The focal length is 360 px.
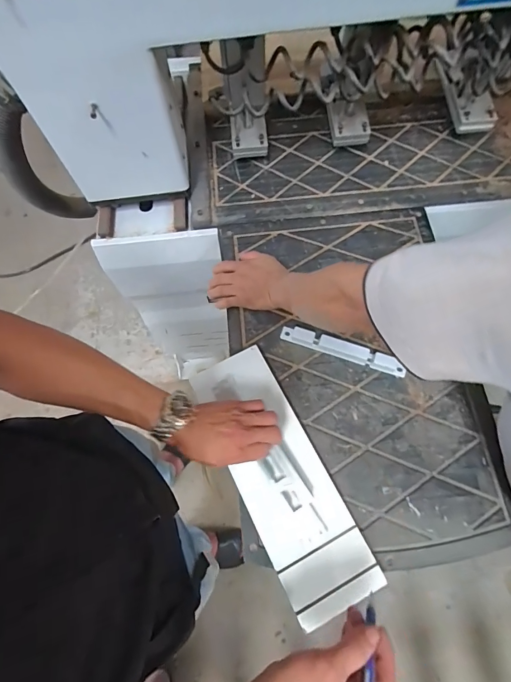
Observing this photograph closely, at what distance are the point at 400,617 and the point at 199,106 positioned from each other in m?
1.54

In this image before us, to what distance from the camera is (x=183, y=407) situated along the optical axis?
1.501 ft

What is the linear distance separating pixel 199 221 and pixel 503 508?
0.69m

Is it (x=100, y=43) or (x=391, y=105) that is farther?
(x=391, y=105)

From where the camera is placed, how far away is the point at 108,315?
1.58 metres

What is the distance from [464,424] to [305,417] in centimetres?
24.4

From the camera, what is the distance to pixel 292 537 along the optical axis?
49.4 centimetres

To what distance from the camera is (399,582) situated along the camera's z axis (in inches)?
46.73

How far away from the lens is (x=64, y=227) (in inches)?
69.00

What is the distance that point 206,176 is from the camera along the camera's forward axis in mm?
736

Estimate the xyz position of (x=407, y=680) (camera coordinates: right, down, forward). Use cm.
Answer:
(46.6, 104.3, 113.0)

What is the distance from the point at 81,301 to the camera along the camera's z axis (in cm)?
161.4

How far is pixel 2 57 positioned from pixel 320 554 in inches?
30.83

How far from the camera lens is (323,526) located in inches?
19.51

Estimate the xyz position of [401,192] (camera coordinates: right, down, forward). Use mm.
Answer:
(295, -299, 729)

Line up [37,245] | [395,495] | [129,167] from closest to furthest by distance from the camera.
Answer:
1. [395,495]
2. [129,167]
3. [37,245]

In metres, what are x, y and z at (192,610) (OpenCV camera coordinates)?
(-0.078, 0.331, 0.447)

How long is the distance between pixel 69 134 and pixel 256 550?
693 mm

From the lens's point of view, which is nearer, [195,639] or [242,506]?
[242,506]

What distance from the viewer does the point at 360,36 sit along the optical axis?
1.767 ft

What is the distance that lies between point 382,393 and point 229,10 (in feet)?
1.81

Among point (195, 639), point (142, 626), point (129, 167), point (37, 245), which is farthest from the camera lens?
point (37, 245)

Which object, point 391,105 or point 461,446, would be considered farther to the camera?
point 391,105
